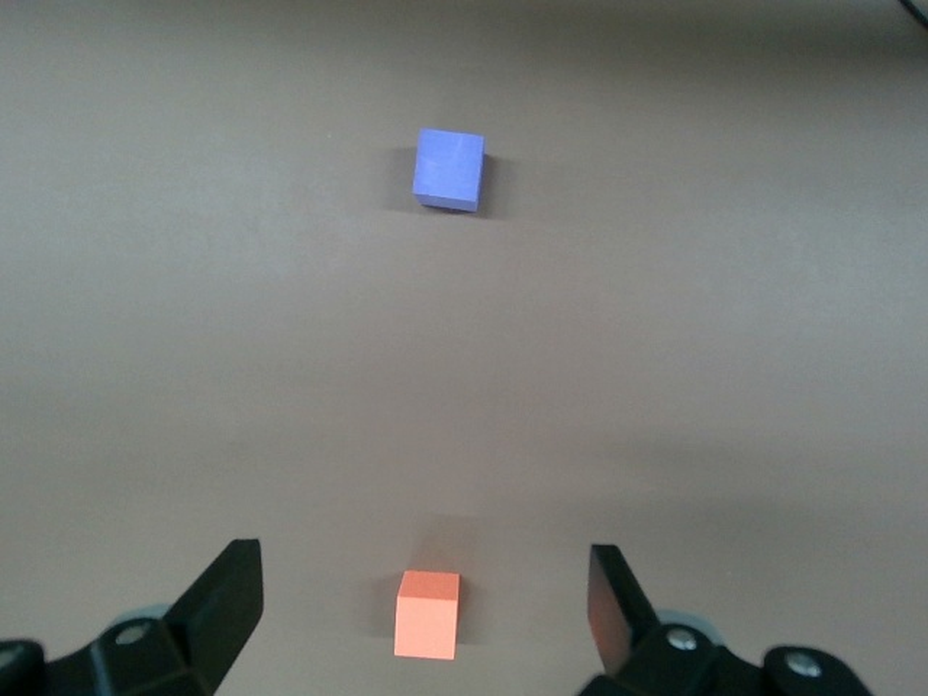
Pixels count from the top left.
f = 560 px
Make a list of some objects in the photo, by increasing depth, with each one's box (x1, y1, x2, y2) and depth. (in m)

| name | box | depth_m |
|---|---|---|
| blue cube | [413, 129, 484, 212] | 0.516 |
| orange cube | [394, 570, 460, 660] | 0.557 |

